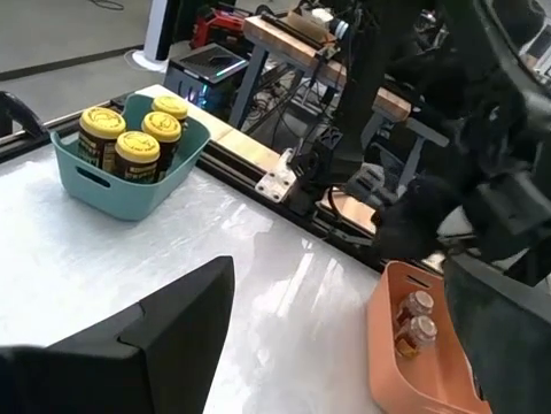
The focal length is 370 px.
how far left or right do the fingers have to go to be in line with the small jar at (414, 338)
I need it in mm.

Right: 129 millimetres

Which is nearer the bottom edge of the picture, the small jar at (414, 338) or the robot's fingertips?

The small jar at (414, 338)

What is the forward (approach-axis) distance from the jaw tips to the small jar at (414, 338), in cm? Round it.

31 centimetres

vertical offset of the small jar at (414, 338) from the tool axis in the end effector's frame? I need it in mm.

Down: 272 millimetres

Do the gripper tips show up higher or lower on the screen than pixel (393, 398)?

Higher

